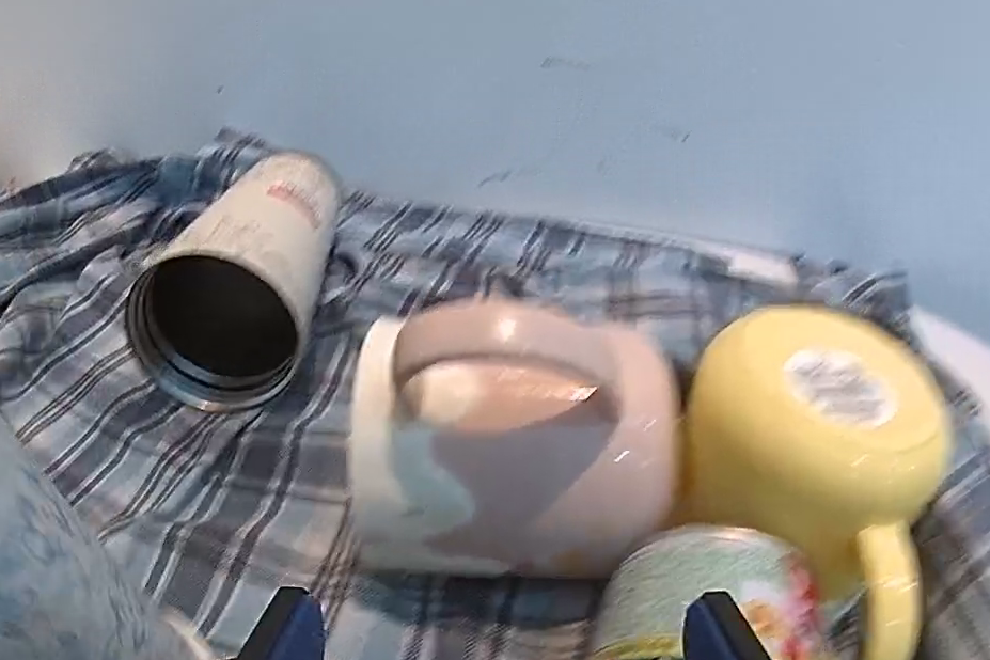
1. Suppose the lens faces south horizontally: is the steel tumbler more to the east or west of the image centre?
east
2. If this photo were rotated 360 degrees, which side would the yellow mug seen at (816,422) be on, right or left?
right
3. Rotate the picture 90 degrees clockwise. Does the pink mug seen at (512,443) end up below or above the yellow mug seen at (816,422)?
above
4. A lid slides in horizontally and hides the pink mug seen at (512,443) only after hiding the steel tumbler. From which side of the image does it enter: left or right?
left
5. A shout from the camera bounces off each object. Which of the steel tumbler or the yellow mug seen at (816,422) sends its echo back slower?
the steel tumbler
